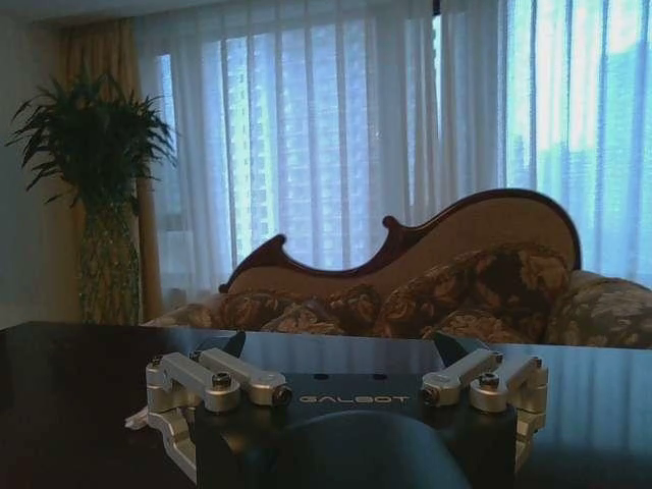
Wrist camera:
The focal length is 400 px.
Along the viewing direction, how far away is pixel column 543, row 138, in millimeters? about 2262 millimeters
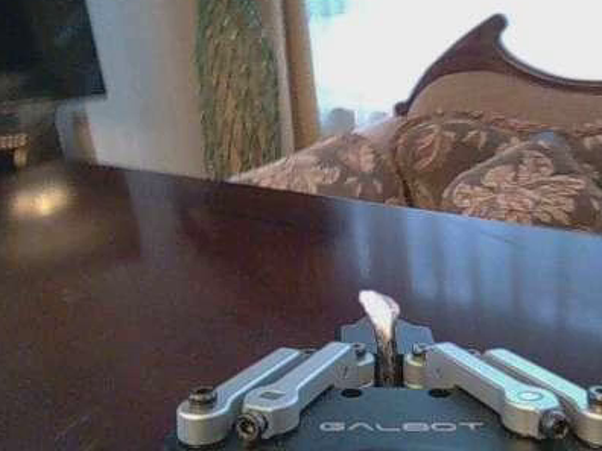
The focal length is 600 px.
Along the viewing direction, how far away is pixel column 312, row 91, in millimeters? about 2792 millimeters
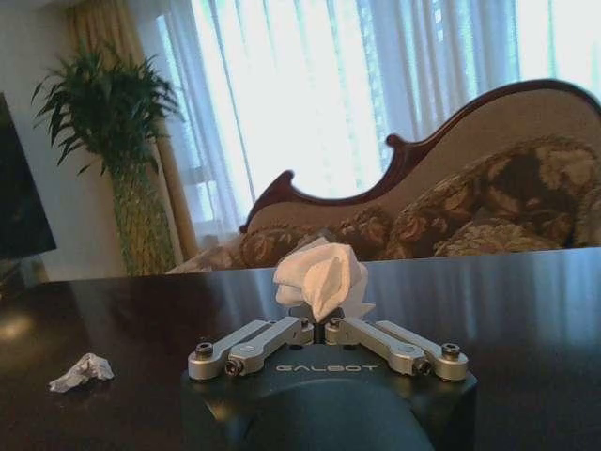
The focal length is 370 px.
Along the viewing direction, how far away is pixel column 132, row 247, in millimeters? about 2124 millimeters
